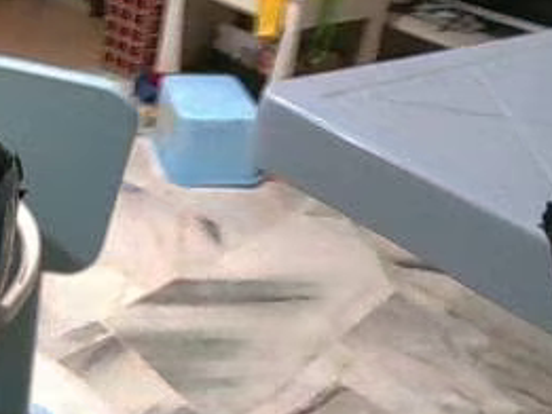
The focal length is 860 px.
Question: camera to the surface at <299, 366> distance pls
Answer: Its depth is about 53.2 in.

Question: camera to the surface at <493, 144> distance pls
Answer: Its depth is about 18.5 in.

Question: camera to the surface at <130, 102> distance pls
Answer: Its depth is about 27.5 in.

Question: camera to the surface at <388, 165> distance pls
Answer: Its depth is about 16.3 in.

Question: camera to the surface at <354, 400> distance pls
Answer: Its depth is about 51.5 in.

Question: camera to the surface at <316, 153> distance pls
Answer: Its depth is about 17.2 in.

